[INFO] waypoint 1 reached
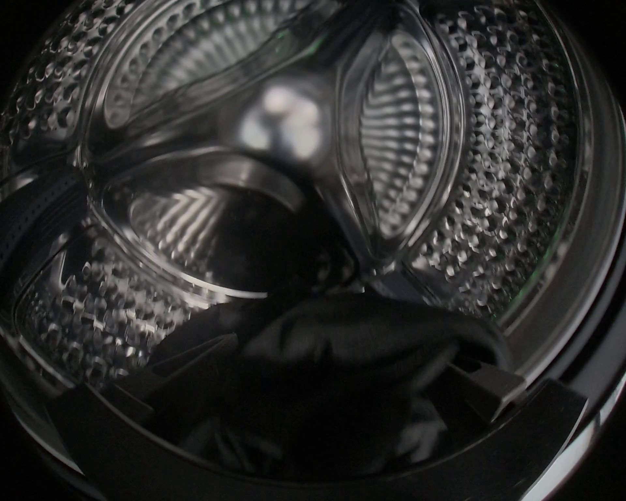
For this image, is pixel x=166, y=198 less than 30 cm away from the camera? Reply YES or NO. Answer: YES
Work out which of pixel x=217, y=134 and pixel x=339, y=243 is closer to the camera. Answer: pixel x=217, y=134
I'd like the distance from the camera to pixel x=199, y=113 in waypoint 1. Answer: 10.4 cm
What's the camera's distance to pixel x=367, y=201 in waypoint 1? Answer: 20.5 cm
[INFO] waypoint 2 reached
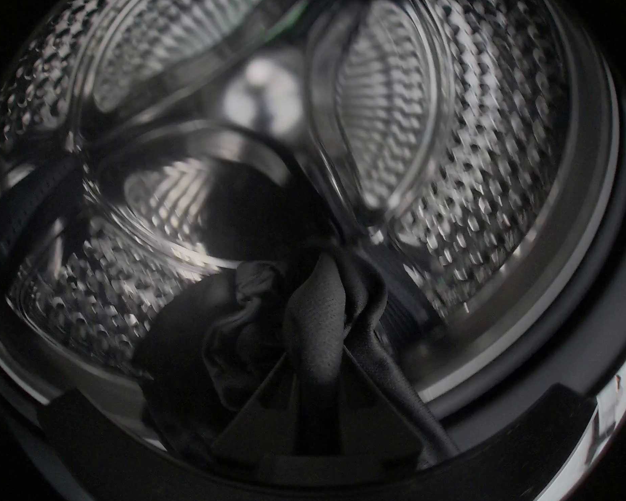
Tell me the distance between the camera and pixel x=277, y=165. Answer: 19.2 cm
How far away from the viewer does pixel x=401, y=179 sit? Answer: 24.9 cm
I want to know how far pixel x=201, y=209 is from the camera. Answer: 20.6 cm
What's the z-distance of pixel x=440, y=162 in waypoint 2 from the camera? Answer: 20.8 cm
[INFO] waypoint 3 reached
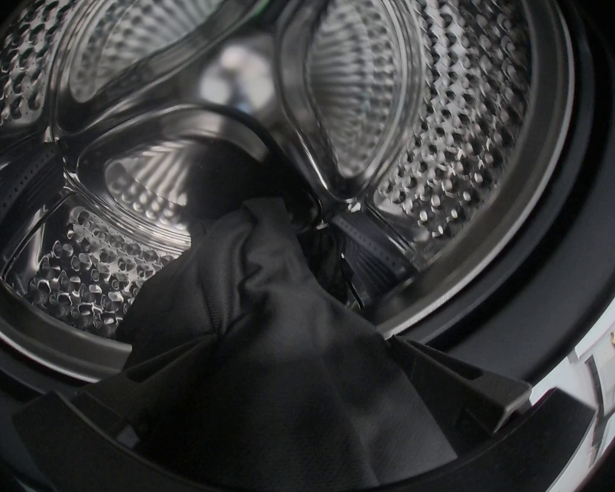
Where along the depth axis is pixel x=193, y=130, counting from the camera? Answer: 15.9 cm
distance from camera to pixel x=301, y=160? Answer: 23.2 cm
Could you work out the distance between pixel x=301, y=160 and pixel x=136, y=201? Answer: 24.0 cm
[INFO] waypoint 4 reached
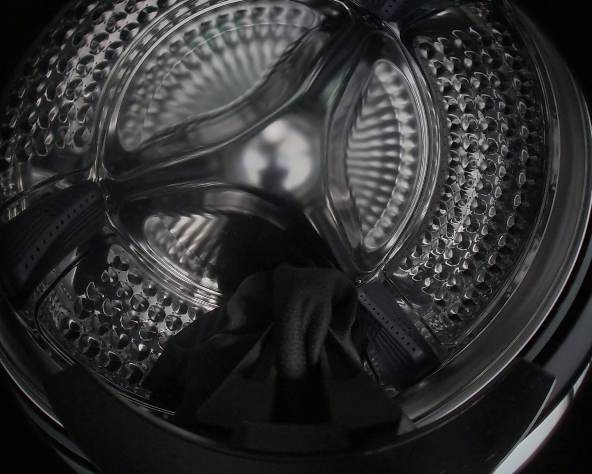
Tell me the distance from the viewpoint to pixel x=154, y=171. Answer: 13.8 cm
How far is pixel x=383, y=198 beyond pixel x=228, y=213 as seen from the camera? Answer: 5.6 cm
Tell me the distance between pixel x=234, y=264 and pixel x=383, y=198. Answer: 25.6 cm
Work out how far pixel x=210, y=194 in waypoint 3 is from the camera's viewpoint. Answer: 23.2 cm
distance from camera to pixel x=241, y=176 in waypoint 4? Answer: 15.2 cm
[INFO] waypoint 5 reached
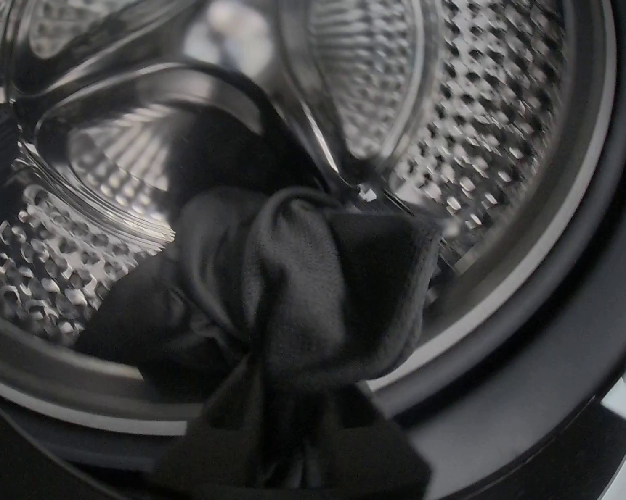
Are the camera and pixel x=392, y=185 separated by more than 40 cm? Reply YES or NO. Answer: NO
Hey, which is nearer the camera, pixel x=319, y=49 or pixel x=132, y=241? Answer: pixel x=319, y=49
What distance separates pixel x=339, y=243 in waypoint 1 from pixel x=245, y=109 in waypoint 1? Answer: 19.2 cm
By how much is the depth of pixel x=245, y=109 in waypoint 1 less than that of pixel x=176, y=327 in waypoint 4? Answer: 6.4 cm
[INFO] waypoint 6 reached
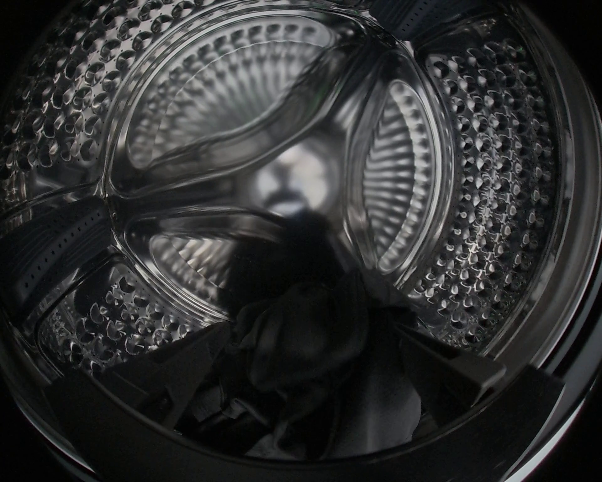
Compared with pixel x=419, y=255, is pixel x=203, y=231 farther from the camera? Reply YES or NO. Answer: NO
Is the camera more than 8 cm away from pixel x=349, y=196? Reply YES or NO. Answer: YES
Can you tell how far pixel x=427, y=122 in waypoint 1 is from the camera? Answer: 16.2 cm
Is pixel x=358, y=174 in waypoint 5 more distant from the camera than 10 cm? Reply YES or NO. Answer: YES
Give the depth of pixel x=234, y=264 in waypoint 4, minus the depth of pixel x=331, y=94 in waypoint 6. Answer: 10.7 cm
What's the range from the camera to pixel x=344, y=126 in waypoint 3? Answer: 22.9 cm
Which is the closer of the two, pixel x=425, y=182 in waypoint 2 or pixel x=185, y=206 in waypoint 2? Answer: pixel x=185, y=206 in waypoint 2
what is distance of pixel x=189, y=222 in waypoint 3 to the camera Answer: 25.1 cm
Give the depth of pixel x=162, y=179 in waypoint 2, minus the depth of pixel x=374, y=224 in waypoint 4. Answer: -8.8 cm
